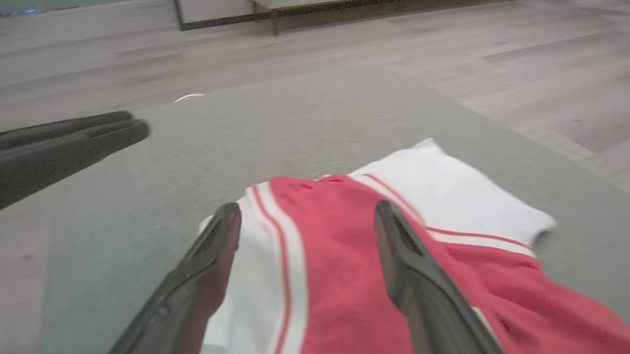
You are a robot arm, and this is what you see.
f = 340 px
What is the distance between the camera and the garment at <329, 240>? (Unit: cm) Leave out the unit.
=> 19.2
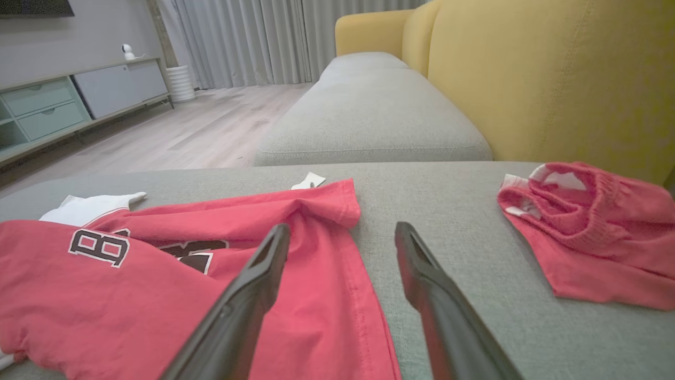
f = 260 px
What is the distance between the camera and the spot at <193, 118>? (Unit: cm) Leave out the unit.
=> 235.8
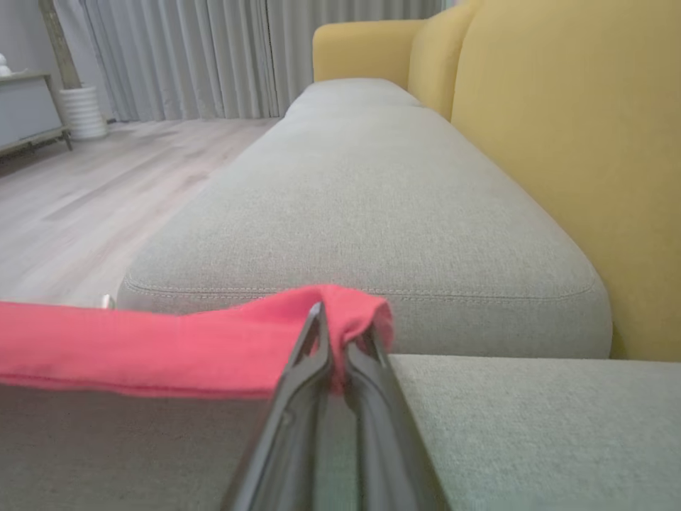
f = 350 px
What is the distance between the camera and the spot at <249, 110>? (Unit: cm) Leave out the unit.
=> 327.9
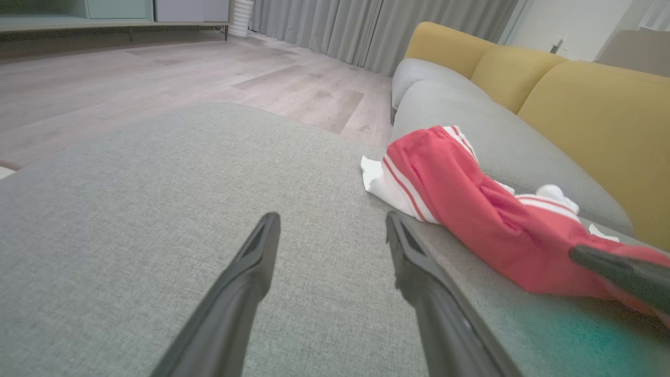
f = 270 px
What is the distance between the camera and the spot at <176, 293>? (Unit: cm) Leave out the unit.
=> 16.1
